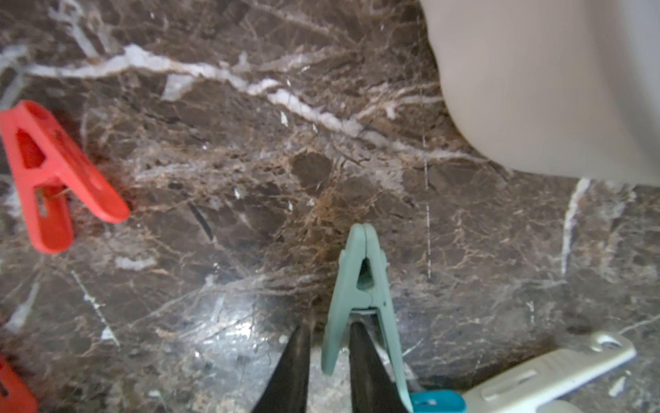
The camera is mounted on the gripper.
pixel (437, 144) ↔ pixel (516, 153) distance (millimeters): 28
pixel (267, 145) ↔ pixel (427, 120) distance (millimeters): 66
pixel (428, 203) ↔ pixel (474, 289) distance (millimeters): 44
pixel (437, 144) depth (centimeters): 9.7
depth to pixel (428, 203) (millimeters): 100
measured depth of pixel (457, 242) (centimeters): 10.3
